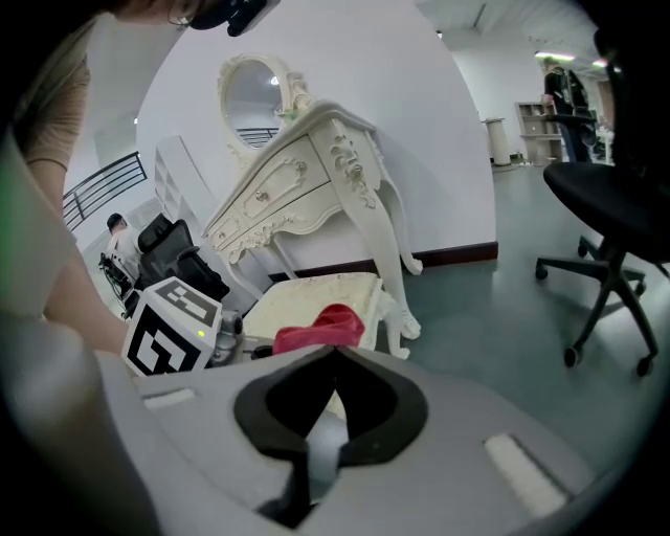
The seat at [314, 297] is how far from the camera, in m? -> 0.322
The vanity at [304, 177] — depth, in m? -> 0.347
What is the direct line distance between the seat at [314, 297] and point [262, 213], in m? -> 0.364
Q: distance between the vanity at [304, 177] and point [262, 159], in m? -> 0.128
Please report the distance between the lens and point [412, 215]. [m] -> 0.711
